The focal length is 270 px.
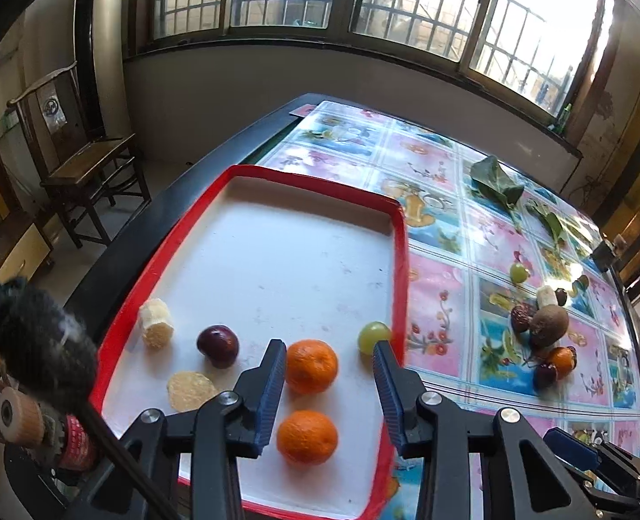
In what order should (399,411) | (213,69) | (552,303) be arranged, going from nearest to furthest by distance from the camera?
(399,411) → (552,303) → (213,69)

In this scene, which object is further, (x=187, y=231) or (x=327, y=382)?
(x=187, y=231)

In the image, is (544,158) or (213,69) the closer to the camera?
(544,158)

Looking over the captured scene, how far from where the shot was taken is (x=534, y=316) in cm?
21.7

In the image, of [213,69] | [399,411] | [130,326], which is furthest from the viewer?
[213,69]

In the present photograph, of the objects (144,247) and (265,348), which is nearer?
(265,348)

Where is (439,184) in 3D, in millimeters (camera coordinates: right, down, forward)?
(186, -121, 386)

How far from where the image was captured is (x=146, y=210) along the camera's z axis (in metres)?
0.265

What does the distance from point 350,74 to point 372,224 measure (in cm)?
109.9

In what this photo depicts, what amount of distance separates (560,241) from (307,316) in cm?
50.0

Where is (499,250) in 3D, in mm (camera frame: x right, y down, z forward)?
(238, -17, 303)

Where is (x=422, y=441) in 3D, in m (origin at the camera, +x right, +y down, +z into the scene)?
(0.029, 0.051, 0.060)

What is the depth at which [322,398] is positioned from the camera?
6.62 inches

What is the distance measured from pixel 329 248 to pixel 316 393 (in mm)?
136

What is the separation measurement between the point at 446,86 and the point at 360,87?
390 millimetres

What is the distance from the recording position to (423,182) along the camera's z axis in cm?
38.1

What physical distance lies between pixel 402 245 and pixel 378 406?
0.463ft

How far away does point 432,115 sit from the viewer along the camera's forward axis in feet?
3.459

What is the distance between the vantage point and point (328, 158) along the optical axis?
0.380 meters

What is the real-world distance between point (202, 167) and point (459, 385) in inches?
15.20

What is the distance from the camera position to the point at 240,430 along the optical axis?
66mm

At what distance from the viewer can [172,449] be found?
0.060 m

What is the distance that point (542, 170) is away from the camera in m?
1.000
